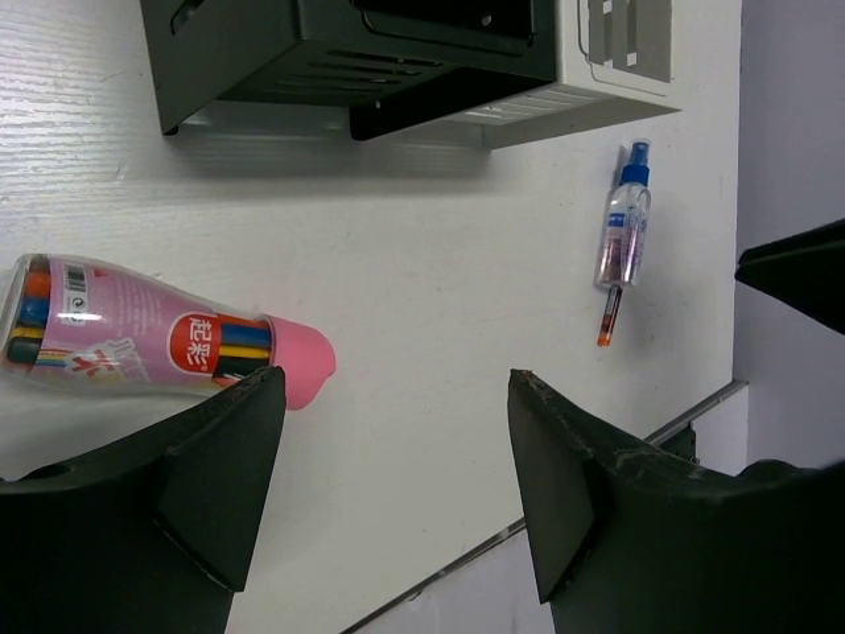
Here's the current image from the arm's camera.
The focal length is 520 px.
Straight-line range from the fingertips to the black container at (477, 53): 107 millimetres.
